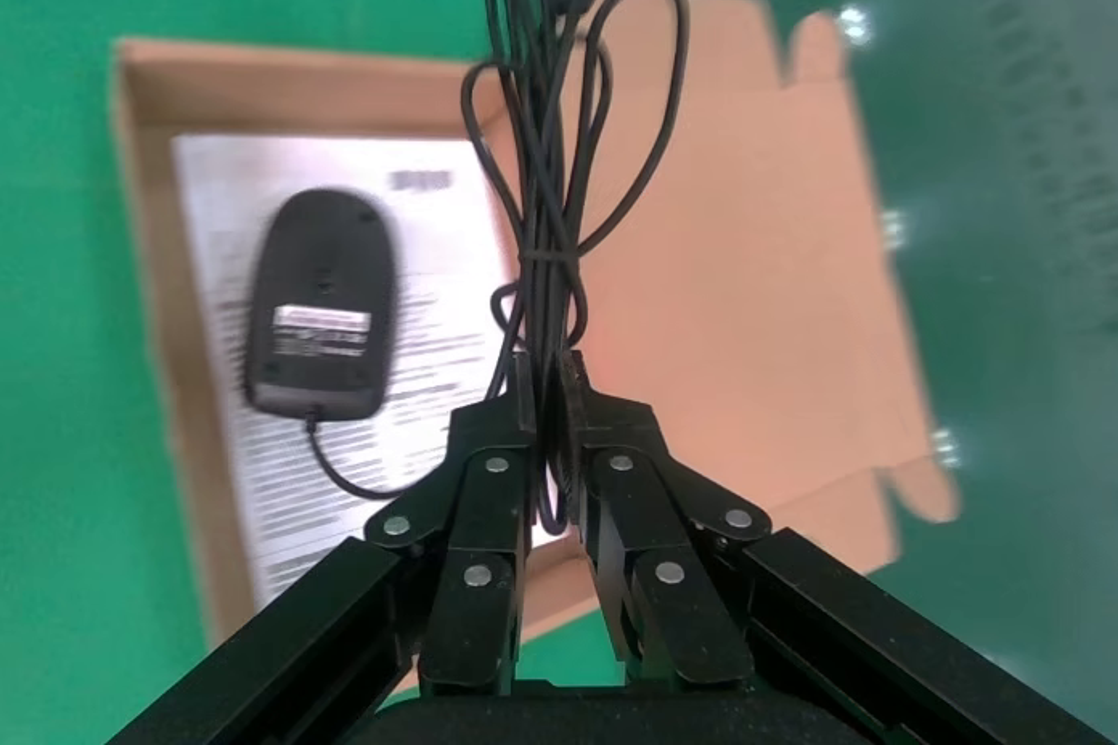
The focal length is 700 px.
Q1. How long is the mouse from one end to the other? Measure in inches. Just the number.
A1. 3.9

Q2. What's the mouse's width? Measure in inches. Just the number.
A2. 2.3

